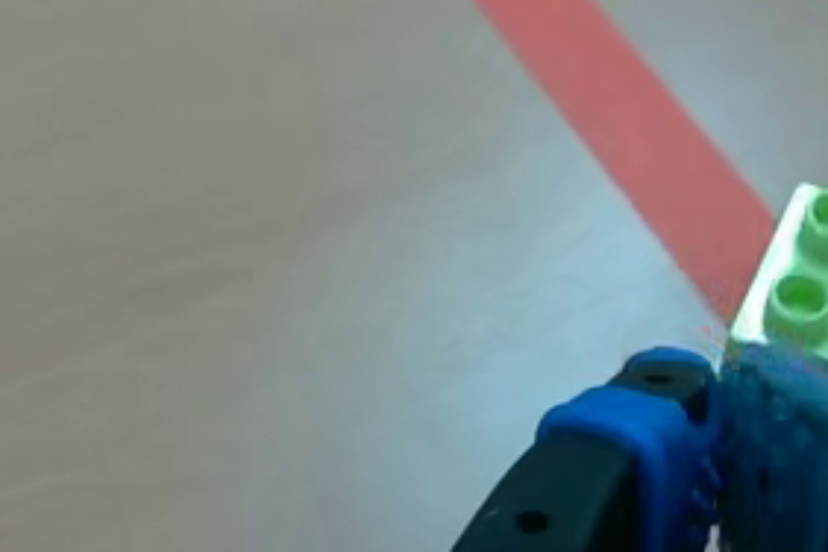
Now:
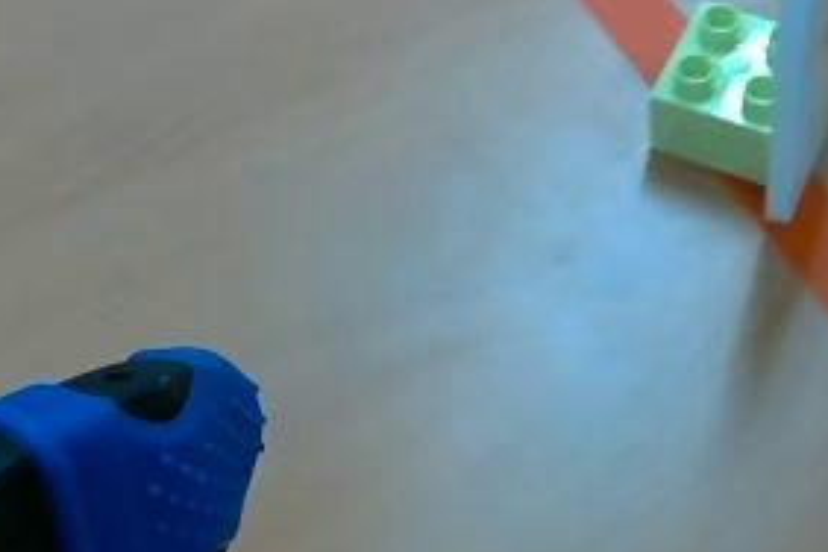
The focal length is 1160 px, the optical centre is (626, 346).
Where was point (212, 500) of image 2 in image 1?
on the gripper
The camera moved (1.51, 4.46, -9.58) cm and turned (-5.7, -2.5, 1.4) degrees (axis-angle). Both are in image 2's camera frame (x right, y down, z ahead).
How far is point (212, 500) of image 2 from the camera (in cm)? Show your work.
Match in image 1: it moves with the camera, so can't triangulate
Estimated depth ≈ 10.2 cm
